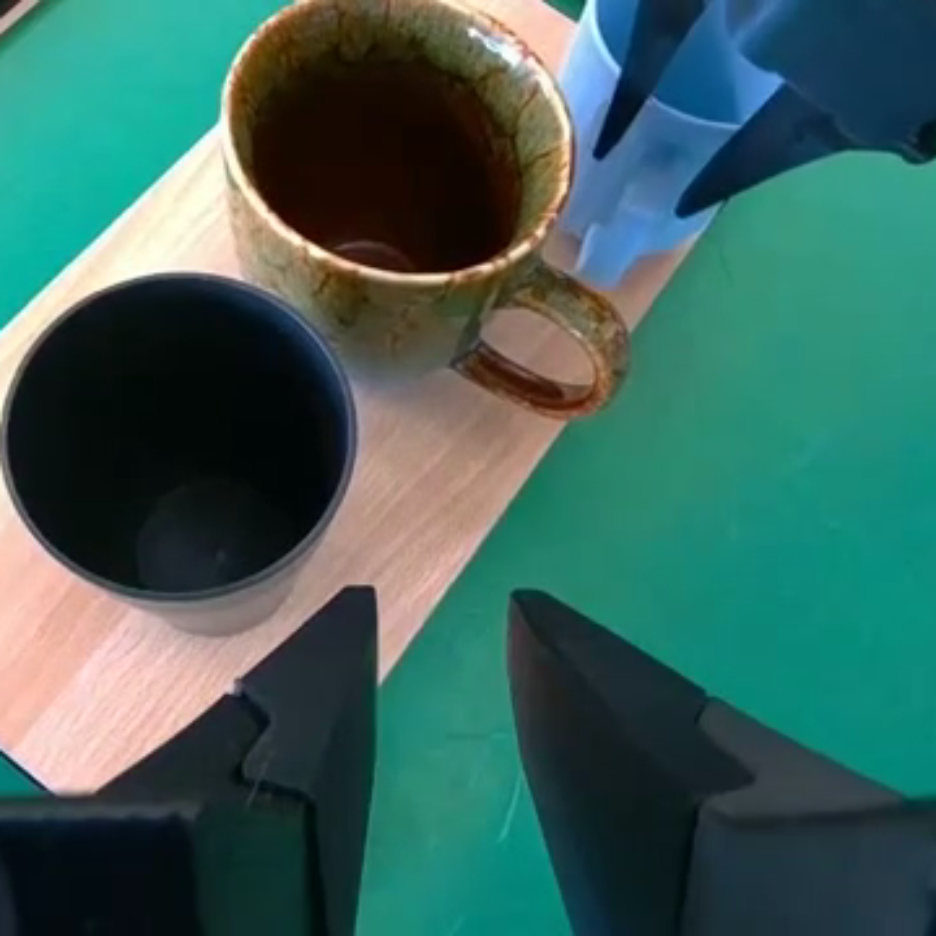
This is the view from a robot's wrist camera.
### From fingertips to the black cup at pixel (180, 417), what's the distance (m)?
0.171 metres.

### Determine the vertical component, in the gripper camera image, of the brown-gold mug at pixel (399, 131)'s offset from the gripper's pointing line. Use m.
Offset is 0.068 metres up.

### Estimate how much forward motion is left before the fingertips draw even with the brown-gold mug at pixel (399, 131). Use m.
0.213 metres or so.

